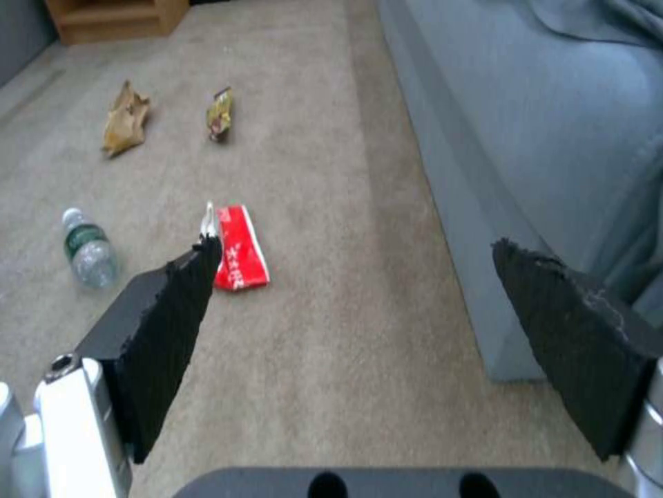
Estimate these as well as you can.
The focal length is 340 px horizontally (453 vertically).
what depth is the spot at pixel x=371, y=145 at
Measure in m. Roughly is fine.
Around 0.74 m.

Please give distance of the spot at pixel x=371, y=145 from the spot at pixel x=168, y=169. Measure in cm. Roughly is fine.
Around 44 cm.

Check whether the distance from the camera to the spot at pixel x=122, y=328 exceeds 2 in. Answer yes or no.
Yes.

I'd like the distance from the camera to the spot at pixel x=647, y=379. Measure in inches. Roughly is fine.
Around 3 in.

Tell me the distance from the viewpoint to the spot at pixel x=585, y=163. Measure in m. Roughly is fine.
Around 0.22 m.

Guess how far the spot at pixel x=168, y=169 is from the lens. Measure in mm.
Around 732 mm.

